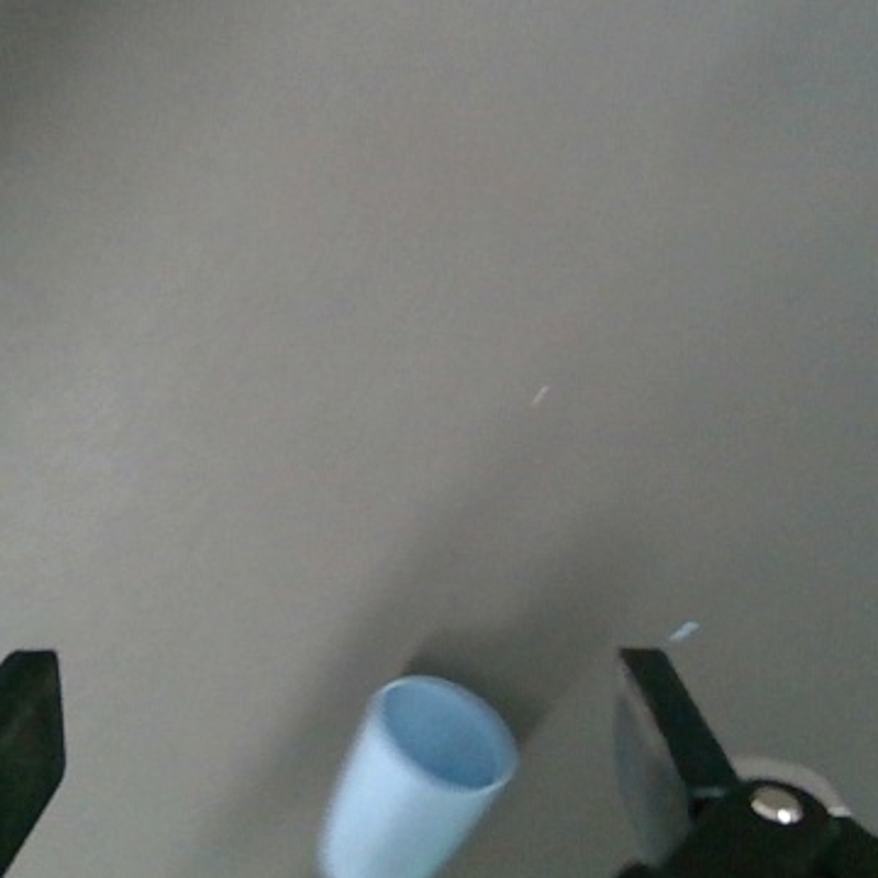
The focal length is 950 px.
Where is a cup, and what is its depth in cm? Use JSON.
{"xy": [432, 754], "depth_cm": 51.8}
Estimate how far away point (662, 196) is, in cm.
46.8
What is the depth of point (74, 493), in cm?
52.4
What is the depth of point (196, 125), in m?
0.478
